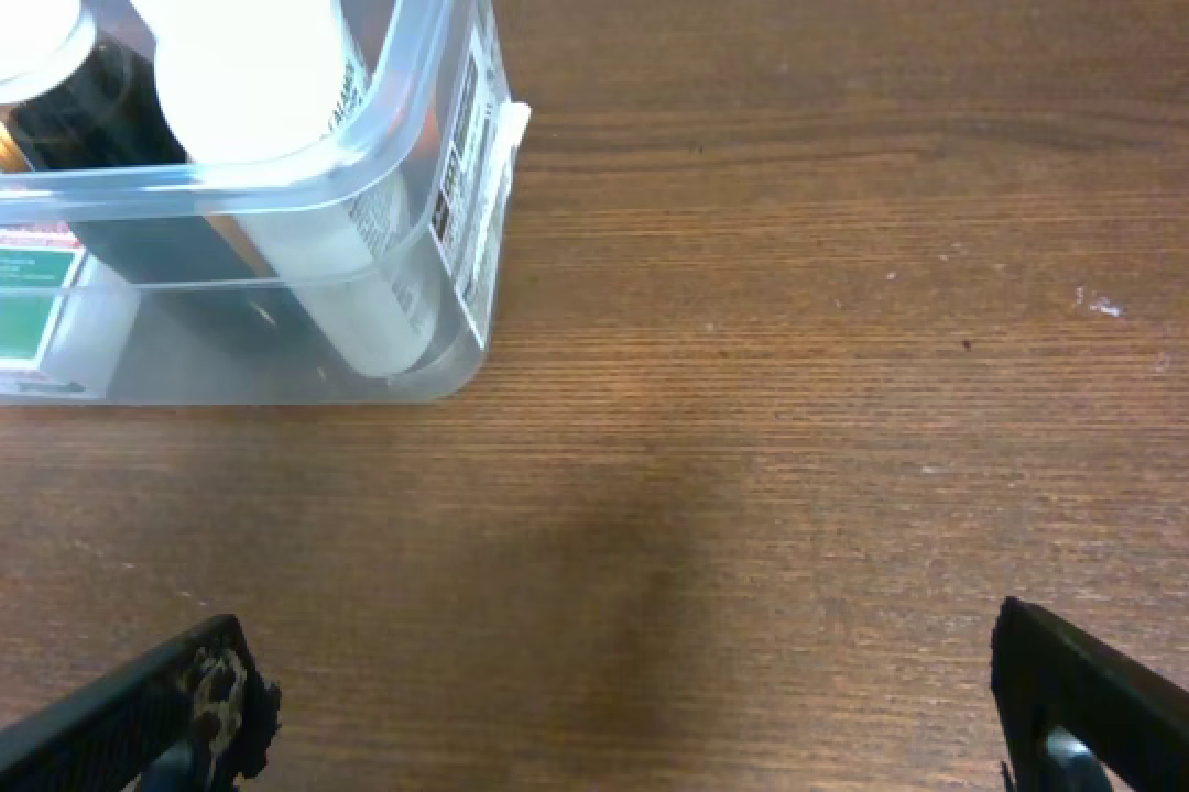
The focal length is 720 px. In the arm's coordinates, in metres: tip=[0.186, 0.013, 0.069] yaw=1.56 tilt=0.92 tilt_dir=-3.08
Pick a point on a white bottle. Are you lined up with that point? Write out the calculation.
White bottle: pixel (258, 64)
Where the gripper would land if lowered vertically: (628, 704)
Gap right in the picture ~ -0.059 m
Gap up in the picture ~ 0.098 m
Picture right, in the arm's axes = (cos(yaw), sin(yaw)) = (cos(1.56), sin(1.56)) = (0.011, 1.000)
Picture up, in the arm's axes = (-sin(yaw), cos(yaw)) = (-1.000, 0.011)
Move = gap right * picture right + gap up * picture up = -0.059 * (0.011, 1.000) + 0.098 * (-1.000, 0.011) = (-0.099, -0.058) m
Target = tip + move = (0.186, 0.013) + (-0.099, -0.058) = (0.087, -0.045) m
Distance to move = sqrt((-0.099)**2 + (-0.058)**2) = 0.115 m
Lined up (within 0.02 m)? 0.115 >= 0.02, so no
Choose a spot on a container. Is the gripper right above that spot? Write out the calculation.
Container: pixel (410, 155)
Where the gripper would land if lowered vertically: (628, 704)
Gap right in the picture ~ -0.032 m
Gap up in the picture ~ 0.085 m
Picture right, in the arm's axes = (cos(yaw), sin(yaw)) = (cos(1.56), sin(1.56)) = (0.011, 1.000)
Picture up, in the arm's axes = (-sin(yaw), cos(yaw)) = (-1.000, 0.011)
Move = gap right * picture right + gap up * picture up = -0.032 * (0.011, 1.000) + 0.085 * (-1.000, 0.011) = (-0.085, -0.031) m
Target = tip + move = (0.186, 0.013) + (-0.085, -0.031) = (0.101, -0.018) m
Distance to move = sqrt((-0.085)**2 + (-0.031)**2) = 0.090 m
Lined up (within 0.02 m)? 0.090 >= 0.02, so no
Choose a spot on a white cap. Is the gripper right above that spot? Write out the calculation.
White cap: pixel (5, 47)
Where the gripper would land if lowered vertically: (628, 704)
Gap right in the picture ~ -0.107 m
Gap up in the picture ~ 0.104 m
Picture right, in the arm's axes = (cos(yaw), sin(yaw)) = (cos(1.56), sin(1.56)) = (0.011, 1.000)
Picture up, in the arm's axes = (-sin(yaw), cos(yaw)) = (-1.000, 0.011)
Move = gap right * picture right + gap up * picture up = -0.107 * (0.011, 1.000) + 0.104 * (-1.000, 0.011) = (-0.105, -0.106) m
Target = tip + move = (0.186, 0.013) + (-0.105, -0.106) = (0.081, -0.093) m
Distance to move = sqrt((-0.105)**2 + (-0.106)**2) = 0.149 m
Lined up (within 0.02 m)? 0.149 >= 0.02, so no
